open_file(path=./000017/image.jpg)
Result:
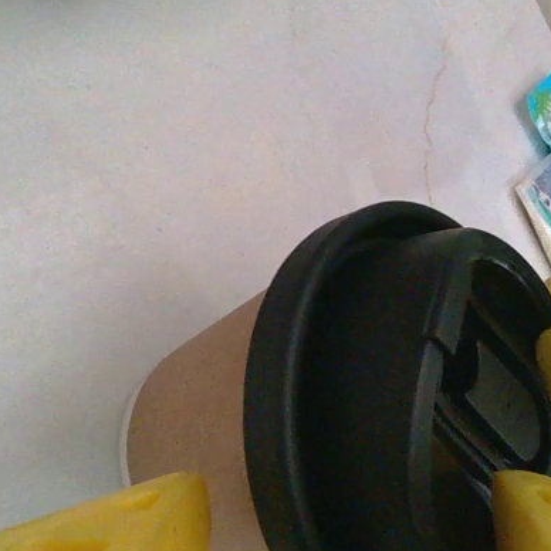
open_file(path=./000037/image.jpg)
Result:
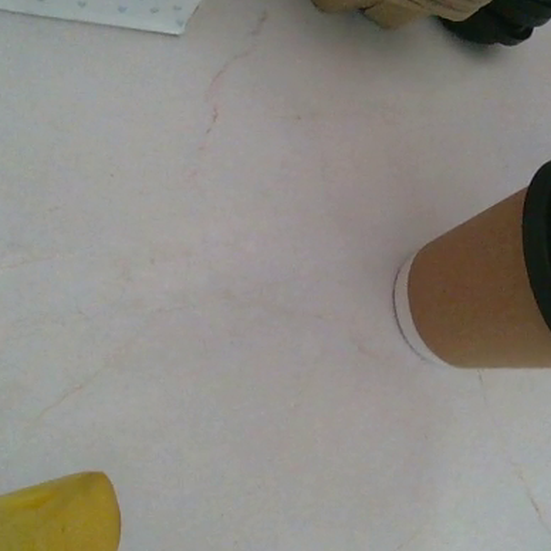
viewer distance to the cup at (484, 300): 22 cm
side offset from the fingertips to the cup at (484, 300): 6 cm right
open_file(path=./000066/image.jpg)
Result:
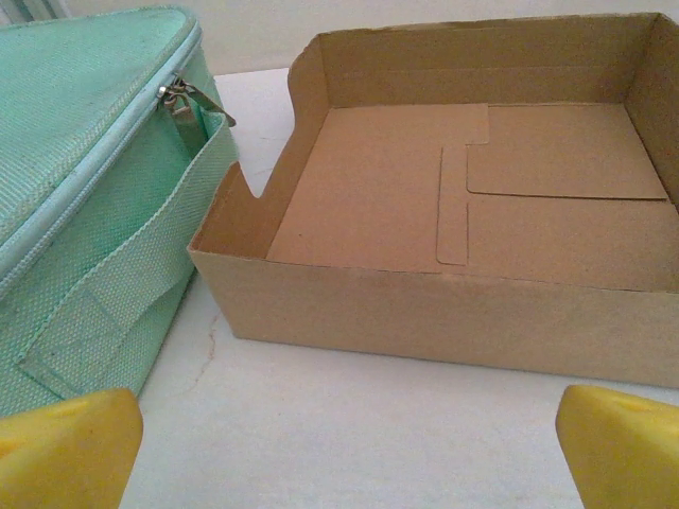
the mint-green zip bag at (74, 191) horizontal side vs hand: left
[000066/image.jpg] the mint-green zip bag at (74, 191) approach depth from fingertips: 6 cm
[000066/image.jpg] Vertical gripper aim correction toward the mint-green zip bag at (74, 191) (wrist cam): up
